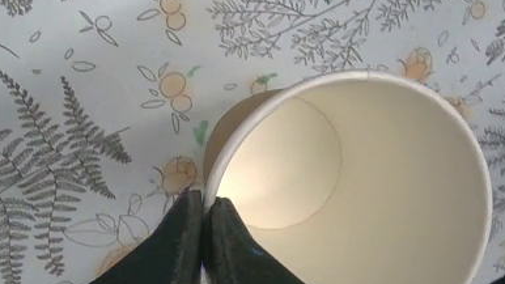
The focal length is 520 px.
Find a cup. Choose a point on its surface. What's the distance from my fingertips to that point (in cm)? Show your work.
Where the fingertips would meet: at (206, 208), depth ≈ 14.9 cm
Cup: at (353, 173), depth ≈ 21.0 cm
Ahead = object depth − fingertip depth = 21.0 − 14.9 = 6.1 cm
Right of the fingertips ≈ 6.0 cm
Down from the fingertips ≈ -0.7 cm
Distance = √(ahead² + right² + down²) = √(6.1² + 6.0² + (-0.7)²) = 8.6 cm
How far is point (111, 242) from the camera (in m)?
0.249
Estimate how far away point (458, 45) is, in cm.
27.8
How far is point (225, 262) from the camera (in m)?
0.094
